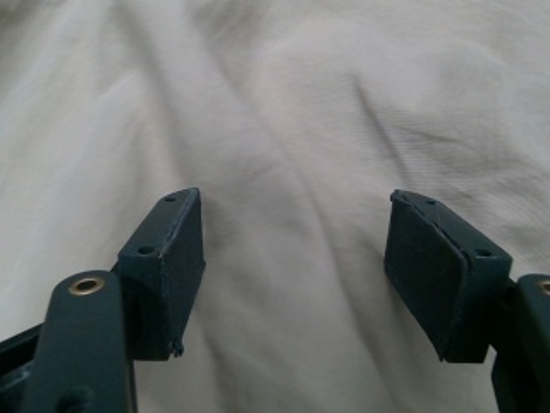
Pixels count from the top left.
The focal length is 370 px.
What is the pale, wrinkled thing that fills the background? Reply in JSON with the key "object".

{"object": "fabric"}

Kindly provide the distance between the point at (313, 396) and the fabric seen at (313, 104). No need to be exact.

~12 cm.

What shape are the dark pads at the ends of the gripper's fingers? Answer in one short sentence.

The pads are roughly rectangular blocks with flat faces.

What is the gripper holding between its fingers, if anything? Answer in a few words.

Nothing, the gripper is open.

